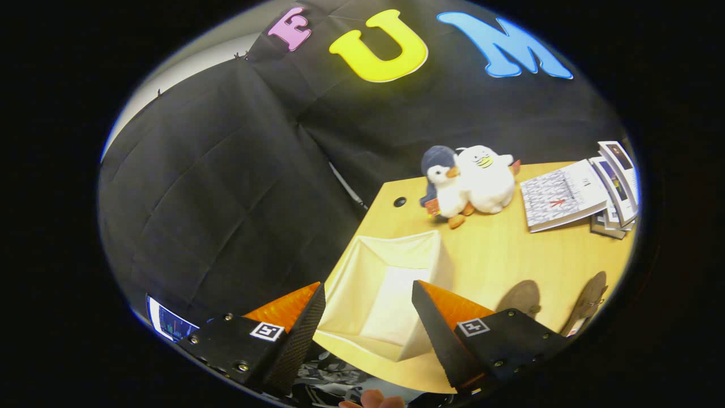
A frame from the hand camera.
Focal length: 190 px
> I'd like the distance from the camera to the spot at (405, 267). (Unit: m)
I'd estimate 0.45 meters.
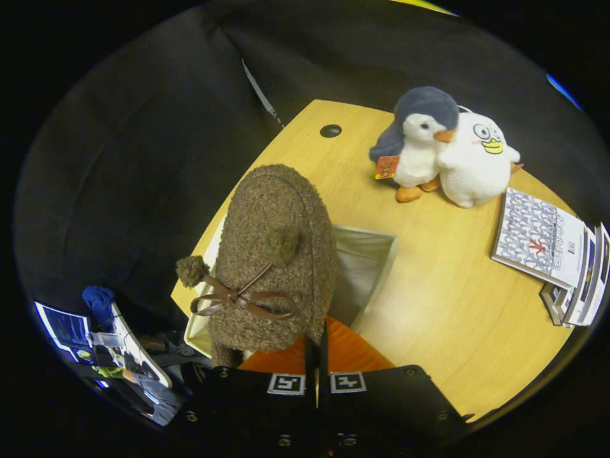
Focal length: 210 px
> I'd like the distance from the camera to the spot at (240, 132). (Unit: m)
I'd estimate 0.74 meters.
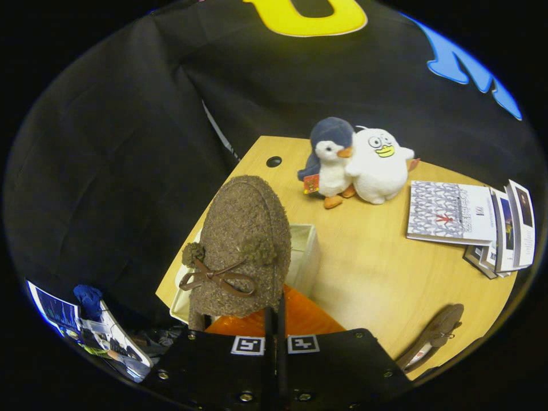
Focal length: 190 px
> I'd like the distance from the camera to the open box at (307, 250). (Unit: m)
I'd estimate 0.25 meters.
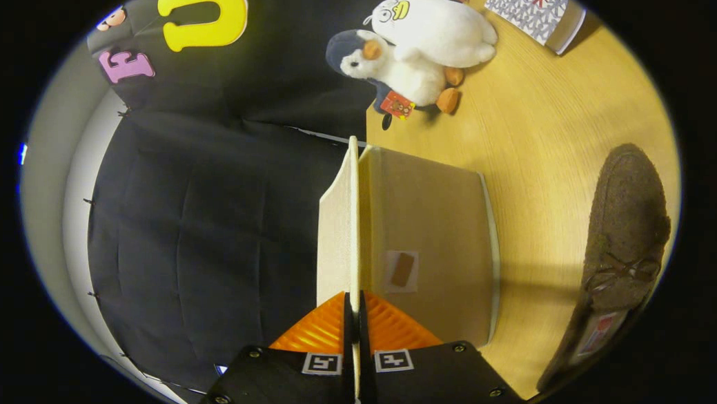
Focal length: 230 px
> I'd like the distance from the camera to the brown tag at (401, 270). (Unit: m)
I'd estimate 0.16 meters.
